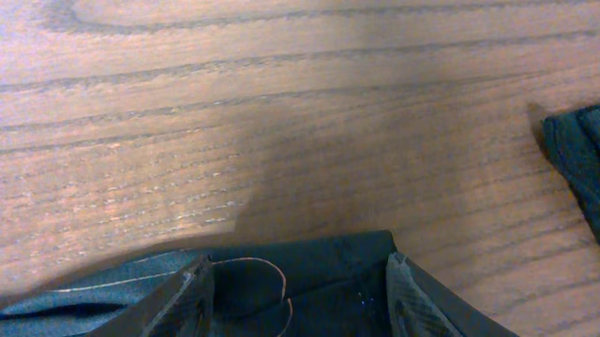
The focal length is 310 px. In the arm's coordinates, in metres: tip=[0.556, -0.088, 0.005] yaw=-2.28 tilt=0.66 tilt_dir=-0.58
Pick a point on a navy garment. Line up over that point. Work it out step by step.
Navy garment: at (572, 129)
Where the gripper would land: (299, 275)
Error right in the picture ≈ 0.095 m
Error up in the picture ≈ 0.050 m
Picture right, in the arm's axes = (cos(yaw), sin(yaw)) = (cos(-2.28), sin(-2.28)) = (-0.651, -0.759)
Picture up, in the arm's axes = (-sin(yaw), cos(yaw)) = (0.759, -0.651)
Move = error right × picture right + error up × picture up = 0.095 × (-0.651, -0.759) + 0.050 × (0.759, -0.651) = (-0.024, -0.105) m
New position = tip + move = (0.556, -0.088) + (-0.024, -0.105) = (0.532, -0.193) m
Distance to move = √((-0.024)² + (-0.105)²) = 0.108 m
Lined up already (within 0.02 m)? 0.108 ≥ 0.02, so no
